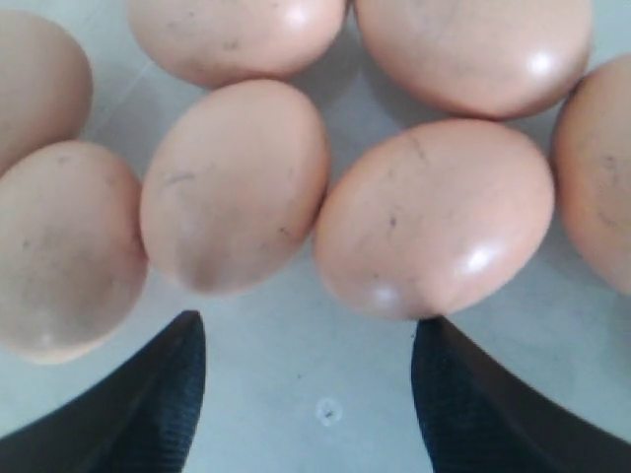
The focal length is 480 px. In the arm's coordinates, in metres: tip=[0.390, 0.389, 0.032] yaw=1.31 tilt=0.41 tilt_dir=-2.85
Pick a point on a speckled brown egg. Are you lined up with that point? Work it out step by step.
Speckled brown egg: at (437, 217)
Going straight down, the gripper lands at: (329, 320)
Offset right in the picture: about 0.029 m
Offset up in the picture: about 0.032 m
Picture right, in the arm's axes = (cos(yaw), sin(yaw)) = (cos(1.31), sin(1.31)) = (0.258, 0.966)
Picture up, in the arm's axes = (-sin(yaw), cos(yaw)) = (-0.966, 0.258)
Move = offset right * picture right + offset up * picture up = 0.029 * (0.258, 0.966) + 0.032 * (-0.966, 0.258) = (-0.023, 0.036) m
Goal = tip + move = (0.390, 0.389) + (-0.023, 0.036) = (0.367, 0.425) m
Distance to move = sqrt((-0.023)^2 + 0.036^2) = 0.043 m
Lined up (within 0.02 m)? 0.043 >= 0.02, so no
